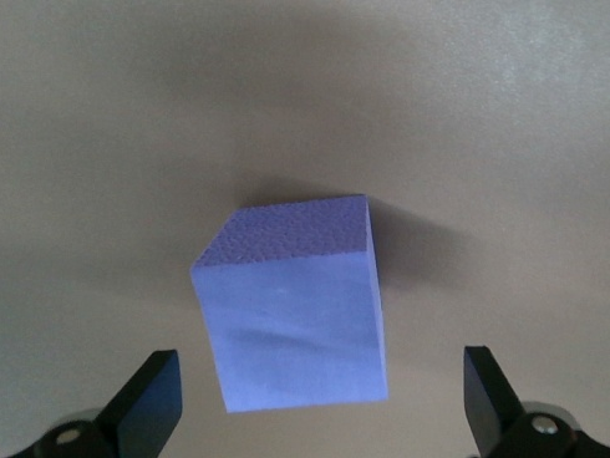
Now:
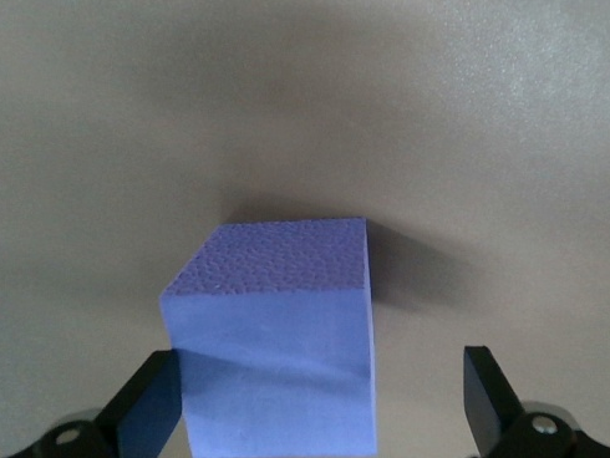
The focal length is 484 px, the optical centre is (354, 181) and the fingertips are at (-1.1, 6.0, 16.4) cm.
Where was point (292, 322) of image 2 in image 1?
[309, 286]
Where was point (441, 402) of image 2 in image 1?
[445, 367]
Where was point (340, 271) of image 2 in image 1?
[345, 239]
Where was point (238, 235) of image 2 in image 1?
[253, 216]
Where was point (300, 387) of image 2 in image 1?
[316, 343]
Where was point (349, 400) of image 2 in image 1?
[360, 352]
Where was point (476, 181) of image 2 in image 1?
[475, 161]
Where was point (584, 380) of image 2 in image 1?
[580, 339]
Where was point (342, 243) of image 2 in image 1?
[347, 216]
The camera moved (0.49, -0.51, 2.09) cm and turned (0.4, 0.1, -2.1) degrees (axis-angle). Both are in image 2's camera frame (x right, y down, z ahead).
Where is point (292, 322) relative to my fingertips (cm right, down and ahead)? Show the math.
In image 1: (309, 286)
Lens distortion: small
Corrected for the turn = (309, 286) rotated by (-0.4, -0.1, 2.1) degrees = (304, 288)
Disparity in y = 288 - 322 = -34 px
Pixels from centre = 288 - 181 = 107 px
Depth = (focal length * move down - pixels from centre * move ahead) / disparity = (484 * (-0.51) - 107 * 2.09) / (-34) = (-246.84 - 223.63) / (-34) = -470.47 / (-34) = 13.8 cm
Right of the camera = (x - centre x) * depth / focal length = (292 - 354) * 13.8 / 484 = -1.8 cm
Down from the camera = (y - centre y) * depth / focal length = (322 - 181) * 13.8 / 484 = 4.0 cm
Offset = (right, down, depth) - fingertips = (-1.8, 4.0, 13.8) - (-1.1, 6.0, 16.4) = (-0.7, -2.0, -2.6) cm
Would the fingertips close on that exact spot? no
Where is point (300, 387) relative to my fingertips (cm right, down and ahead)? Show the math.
In image 1: (316, 343)
Lens distortion: small
Corrected for the turn = (316, 343) rotated by (-0.4, -0.1, 2.1) degrees = (309, 345)
Disparity in y = 345 - 387 = -42 px
Pixels from centre = 345 - 181 = 164 px
Depth = (focal length * move down - pixels from centre * move ahead) / disparity = (484 * (-0.51) - 164 * 2.09) / (-42) = (-246.84 - 342.76) / (-42) = -589.6 / (-42) = 14.0 cm
Right of the camera = (x - centre x) * depth / focal length = (300 - 354) * 14.0 / 484 = -1.6 cm
Down from the camera = (y - centre y) * depth / focal length = (387 - 181) * 14.0 / 484 = 6.0 cm
Offset = (right, down, depth) - fingertips = (-1.6, 6.0, 14.0) - (-1.1, 6.0, 16.4) = (-0.5, 0.0, -2.4) cm
Would the fingertips close on that exact spot? yes
